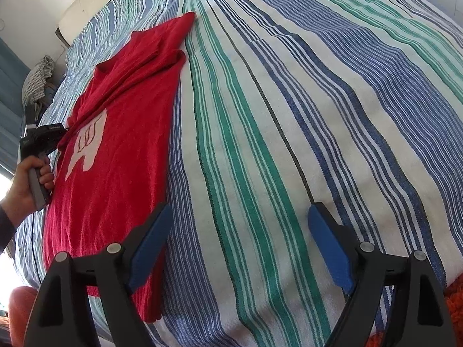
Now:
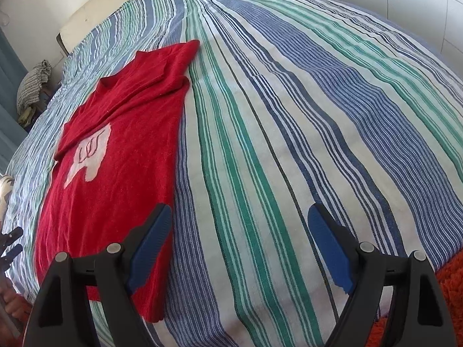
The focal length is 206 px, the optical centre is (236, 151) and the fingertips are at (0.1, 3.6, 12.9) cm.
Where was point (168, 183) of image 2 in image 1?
[160, 167]
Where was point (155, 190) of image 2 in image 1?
[147, 176]
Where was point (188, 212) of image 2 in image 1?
[183, 200]
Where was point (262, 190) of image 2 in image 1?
[268, 173]
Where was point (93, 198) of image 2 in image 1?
[90, 189]
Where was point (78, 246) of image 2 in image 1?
[77, 242]
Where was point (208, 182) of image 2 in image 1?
[204, 164]
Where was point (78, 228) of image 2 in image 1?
[77, 222]
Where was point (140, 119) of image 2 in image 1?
[134, 100]
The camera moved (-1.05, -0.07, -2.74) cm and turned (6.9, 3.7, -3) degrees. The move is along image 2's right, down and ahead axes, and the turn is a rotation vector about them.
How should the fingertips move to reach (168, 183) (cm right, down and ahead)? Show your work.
In image 1: (160, 167)
Lens distortion: small
Corrected for the turn = (160, 167) rotated by (-6.9, -3.7, 3) degrees = (142, 189)
Parallax in x = 142 - 168 = -26 px
Pixels from centre = 142 - 236 = -94 px
Depth = (focal length · move right - pixels from centre · move ahead) / parallax = (206 · (-1.05) - (-94) · (-2.74)) / (-26) = (-216.3 - 257.56) / (-26) = -473.86 / (-26) = 18.2 cm
Right of the camera ≈ -6.4 cm
Down from the camera ≈ 3.0 cm
Offset = (right, down, depth) - fingertips = (-6.4, 3.0, 18.2) - (0.1, 3.6, 12.9) = (-6.5, -0.6, 5.3) cm
Would the fingertips close on that exact spot? no
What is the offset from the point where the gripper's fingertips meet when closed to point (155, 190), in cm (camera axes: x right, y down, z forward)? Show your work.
In image 1: (147, 176)
Lens distortion: small
Corrected for the turn = (147, 176) rotated by (-6.9, -3.7, 3) degrees = (127, 198)
Parallax in x = 127 - 155 = -28 px
Pixels from centre = 127 - 236 = -109 px
Depth = (focal length · move right - pixels from centre · move ahead) / parallax = (206 · (-1.05) - (-109) · (-2.74)) / (-28) = (-216.3 - 298.66) / (-28) = -514.96 / (-28) = 18.4 cm
Right of the camera ≈ -7.8 cm
Down from the camera ≈ 3.7 cm
Offset = (right, down, depth) - fingertips = (-7.8, 3.7, 18.4) - (0.1, 3.6, 12.9) = (-7.9, 0.1, 5.5) cm
Would the fingertips close on that exact spot? no
